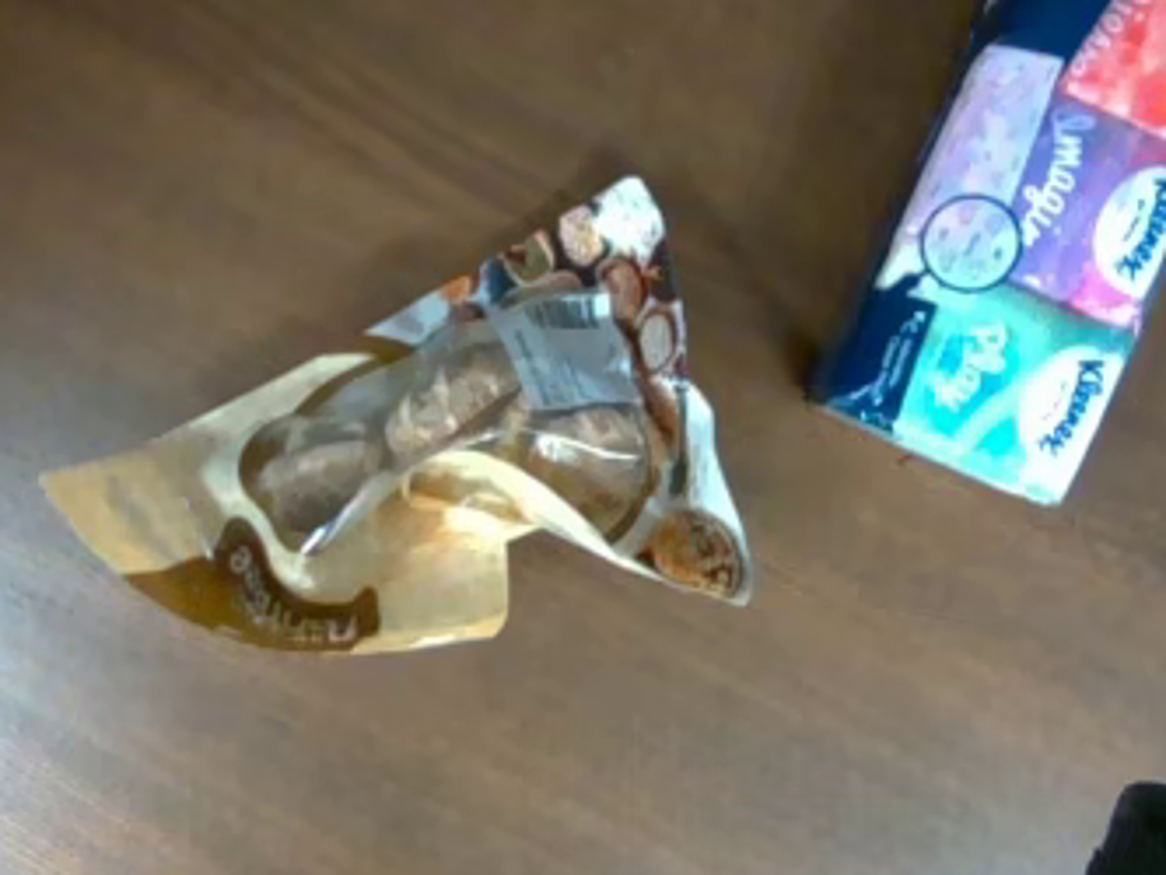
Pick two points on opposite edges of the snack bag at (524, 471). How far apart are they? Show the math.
Real size ~ 16.2 cm
Edges: (216, 629), (693, 385)
Size in pixels = sqrt((693 - 216)**2 + (629 - 385)**2) = 536 px
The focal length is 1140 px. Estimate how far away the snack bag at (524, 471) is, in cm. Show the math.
Distance from the camera = focal length * real size / size in pixels = 1140 * 16.2 / 536 = 34.5 cm
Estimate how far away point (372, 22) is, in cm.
37.9
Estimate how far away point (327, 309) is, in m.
0.389
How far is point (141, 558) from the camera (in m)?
0.354
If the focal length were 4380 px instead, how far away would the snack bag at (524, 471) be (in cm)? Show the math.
Distance from the camera = focal length * real size / size in pixels = 4380 * 16.2 / 536 = 132.4 cm
